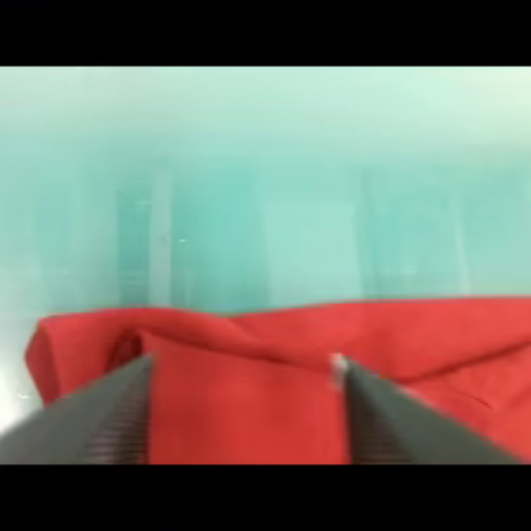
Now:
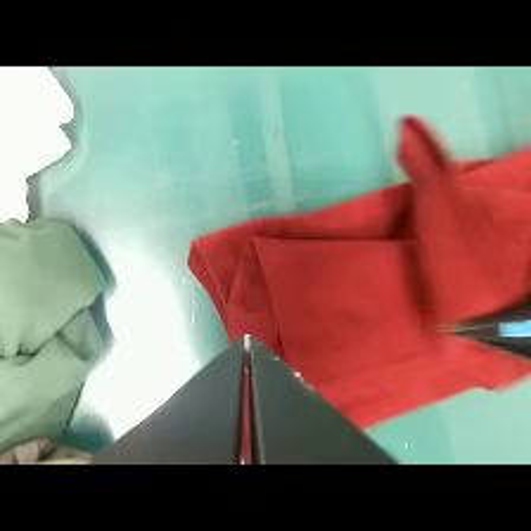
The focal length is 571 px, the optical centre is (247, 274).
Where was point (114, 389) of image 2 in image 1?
out of view
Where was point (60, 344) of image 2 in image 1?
out of view
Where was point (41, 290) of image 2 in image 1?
out of view
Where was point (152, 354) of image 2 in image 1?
out of view
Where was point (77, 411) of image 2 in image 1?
out of view
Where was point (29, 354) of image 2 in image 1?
out of view
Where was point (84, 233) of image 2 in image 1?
out of view
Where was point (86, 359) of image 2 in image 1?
out of view
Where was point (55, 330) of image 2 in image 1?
out of view
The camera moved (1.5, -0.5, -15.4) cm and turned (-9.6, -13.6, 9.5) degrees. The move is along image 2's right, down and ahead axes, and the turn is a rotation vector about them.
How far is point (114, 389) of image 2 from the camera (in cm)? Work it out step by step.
Same point in image 1: out of view, so can't triangulate
Depth ≈ 40.9 cm
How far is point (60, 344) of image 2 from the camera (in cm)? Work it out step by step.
Same point in image 1: out of view, so can't triangulate
Depth ≈ 35.1 cm
